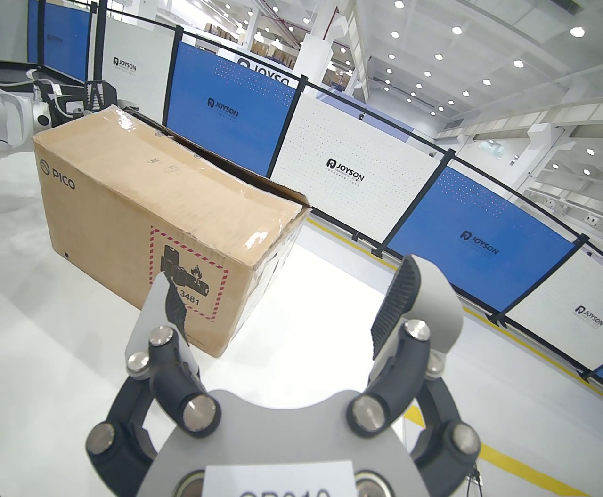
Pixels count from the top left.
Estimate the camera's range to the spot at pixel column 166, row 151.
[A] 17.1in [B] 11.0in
B

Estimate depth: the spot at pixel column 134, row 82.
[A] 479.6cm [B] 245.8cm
B

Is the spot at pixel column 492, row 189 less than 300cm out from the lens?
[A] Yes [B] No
A

